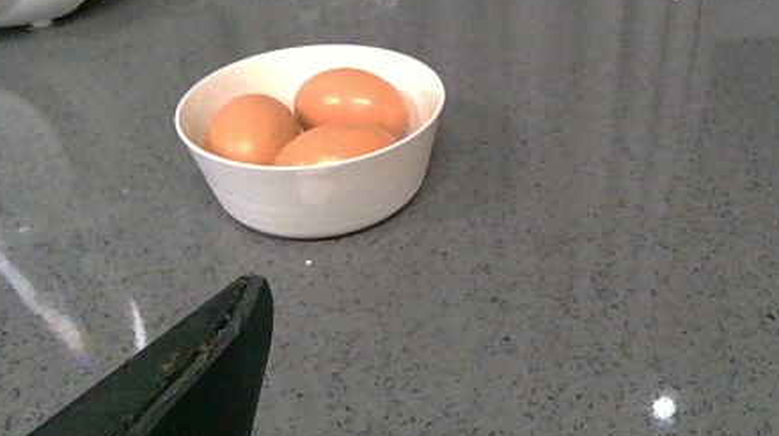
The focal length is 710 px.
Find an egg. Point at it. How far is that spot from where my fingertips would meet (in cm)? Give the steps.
Where the fingertips would meet: at (544, 300), depth ≈ 10.0 cm
Egg: at (339, 96), depth ≈ 34.4 cm
Forward = object depth - fingertip depth = 34.4 - 10.0 = 24.4 cm
Right of the fingertips ≈ -8.0 cm
Down from the fingertips ≈ -4.4 cm
Total distance = sqrt(forward^2 + right^2 + down^2) = sqrt(24.4^2 + (-8.0)^2 + (-4.4)^2) = 26.1 cm
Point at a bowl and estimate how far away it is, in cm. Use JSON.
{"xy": [300, 202], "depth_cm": 28.8}
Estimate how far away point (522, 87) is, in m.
0.45
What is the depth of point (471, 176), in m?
0.36
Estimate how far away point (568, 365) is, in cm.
25.3
